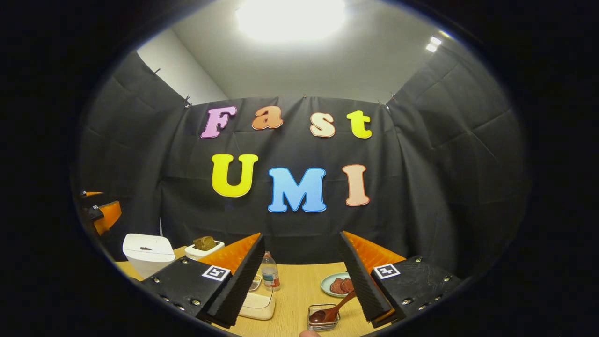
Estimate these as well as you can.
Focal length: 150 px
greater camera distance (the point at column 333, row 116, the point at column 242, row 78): The point at column 242, row 78
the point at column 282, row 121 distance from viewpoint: 1037 mm
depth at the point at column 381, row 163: 971 mm
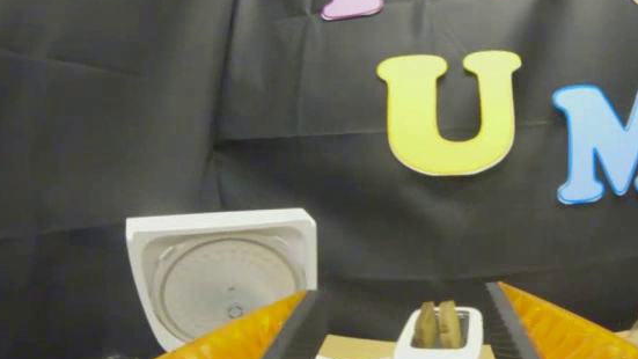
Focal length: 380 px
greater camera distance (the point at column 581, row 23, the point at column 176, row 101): The point at column 176, row 101
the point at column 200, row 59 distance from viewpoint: 1150 mm
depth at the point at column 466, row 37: 849 mm
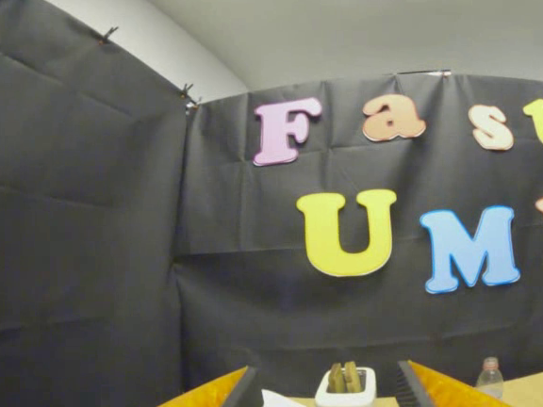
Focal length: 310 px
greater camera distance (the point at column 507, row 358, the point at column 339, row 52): The point at column 339, row 52
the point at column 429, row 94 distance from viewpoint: 1116 mm
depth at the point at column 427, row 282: 866 mm
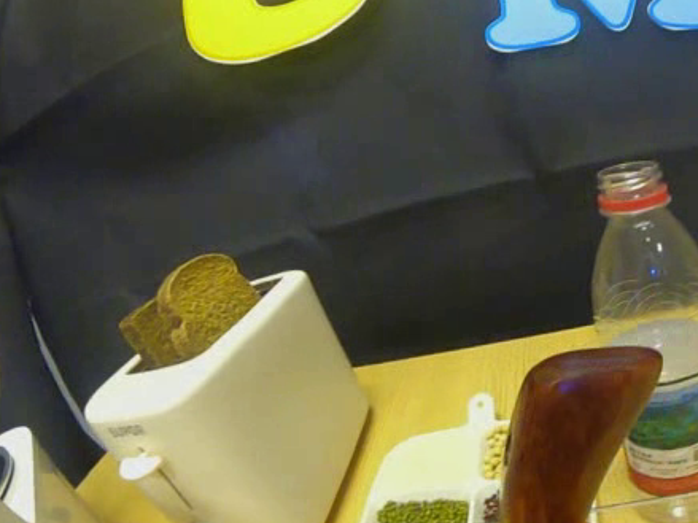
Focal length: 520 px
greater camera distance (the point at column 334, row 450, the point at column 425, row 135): The point at column 425, row 135
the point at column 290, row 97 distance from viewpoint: 638 mm
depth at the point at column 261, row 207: 689 mm
